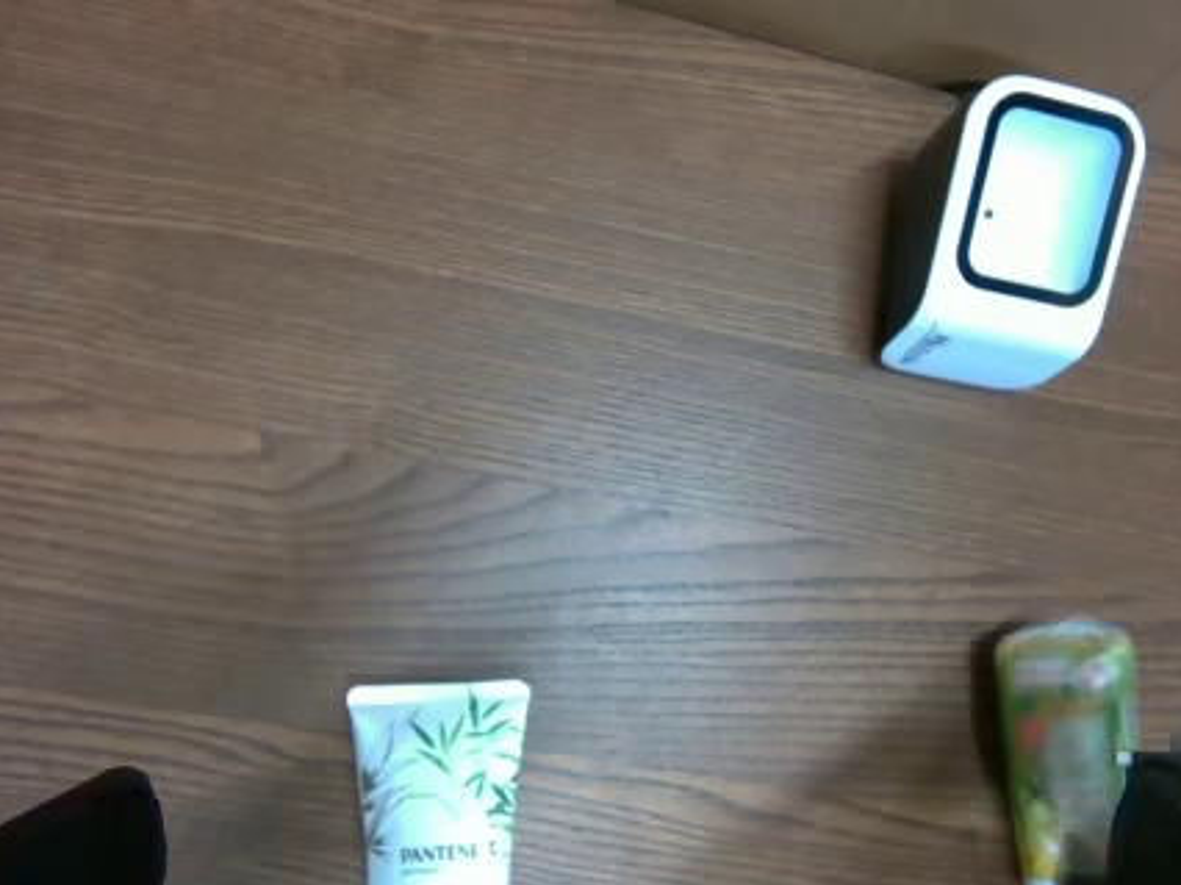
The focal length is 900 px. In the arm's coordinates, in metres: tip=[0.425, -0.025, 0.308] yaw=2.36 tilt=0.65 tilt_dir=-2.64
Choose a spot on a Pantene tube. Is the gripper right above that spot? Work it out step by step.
Pantene tube: pixel (439, 830)
Where the gripper would land: (471, 688)
Offset right in the image ≈ -0.013 m
Offset up in the image ≈ -0.057 m
Image right, in the arm's axes = (cos(yaw), sin(yaw)) = (cos(2.36), sin(2.36)) = (-0.710, 0.704)
Image up, in the arm's axes = (-sin(yaw), cos(yaw)) = (-0.704, -0.710)
Move = offset right · image right + offset up · image up = -0.013 · (-0.710, 0.704) + (-0.057) · (-0.704, -0.710) = (0.049, 0.031) m
Target = tip + move = (0.425, -0.025) + (0.049, 0.031) = (0.474, 0.006) m
Length of the move = √(0.049² + 0.031²) = 0.058 m
Lined up (within 0.02 m)? 0.058 ≥ 0.02, so no
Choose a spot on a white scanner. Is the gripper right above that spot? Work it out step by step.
White scanner: pixel (1018, 234)
Where the gripper would land: (471, 688)
Offset right in the image ≈ 0.229 m
Offset up in the image ≈ 0.201 m
Image right, in the arm's axes = (cos(yaw), sin(yaw)) = (cos(2.36), sin(2.36)) = (-0.710, 0.704)
Image up, in the arm's axes = (-sin(yaw), cos(yaw)) = (-0.704, -0.710)
Move = offset right · image right + offset up · image up = 0.229 · (-0.710, 0.704) + 0.201 · (-0.704, -0.710) = (-0.304, 0.019) m
Target = tip + move = (0.425, -0.025) + (-0.304, 0.019) = (0.121, -0.006) m
Length of the move = √((-0.304)² + 0.019²) = 0.305 m
Lined up (within 0.02 m)? 0.305 ≥ 0.02, so no
